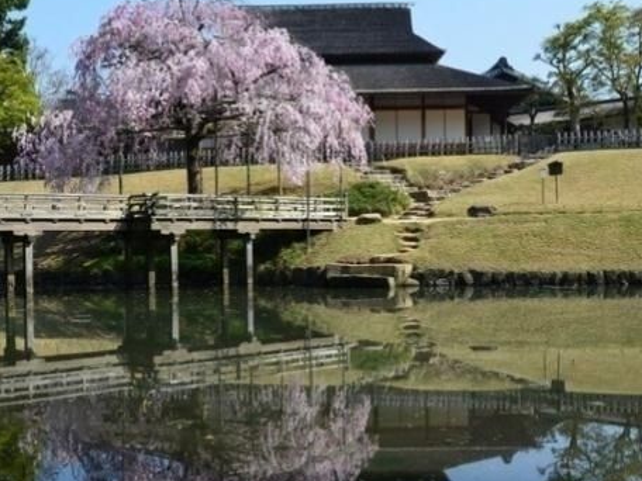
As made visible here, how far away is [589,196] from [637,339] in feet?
70.3

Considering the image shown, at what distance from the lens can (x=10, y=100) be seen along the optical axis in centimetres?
5404

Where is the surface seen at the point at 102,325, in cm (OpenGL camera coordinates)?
(-512, -199, -2343)

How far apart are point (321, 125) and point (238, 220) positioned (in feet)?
18.2

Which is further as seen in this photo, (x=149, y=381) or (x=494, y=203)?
(x=494, y=203)

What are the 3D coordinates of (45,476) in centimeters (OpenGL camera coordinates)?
(-268, -229, -972)

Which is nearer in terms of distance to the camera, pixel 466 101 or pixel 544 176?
pixel 544 176

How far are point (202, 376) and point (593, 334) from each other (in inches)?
329

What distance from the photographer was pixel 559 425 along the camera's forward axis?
461 inches

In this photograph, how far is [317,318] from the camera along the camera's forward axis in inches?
944

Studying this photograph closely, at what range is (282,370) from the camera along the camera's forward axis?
16147 mm

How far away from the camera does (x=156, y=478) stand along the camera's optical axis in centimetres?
936

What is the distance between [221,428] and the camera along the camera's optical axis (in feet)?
38.2

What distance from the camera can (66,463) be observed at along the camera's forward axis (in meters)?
10.2

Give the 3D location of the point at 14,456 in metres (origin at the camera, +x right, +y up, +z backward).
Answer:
(-3.21, -2.27, -10.48)

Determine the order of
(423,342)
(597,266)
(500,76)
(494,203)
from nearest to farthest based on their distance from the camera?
(423,342), (597,266), (494,203), (500,76)

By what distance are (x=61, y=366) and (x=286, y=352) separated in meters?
3.98

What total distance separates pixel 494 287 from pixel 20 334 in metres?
15.3

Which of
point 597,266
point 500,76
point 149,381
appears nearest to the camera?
point 149,381

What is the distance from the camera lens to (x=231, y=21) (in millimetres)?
35549

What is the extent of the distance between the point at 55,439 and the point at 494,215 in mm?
27156

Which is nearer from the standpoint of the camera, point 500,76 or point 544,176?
point 544,176

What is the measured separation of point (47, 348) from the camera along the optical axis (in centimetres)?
1954
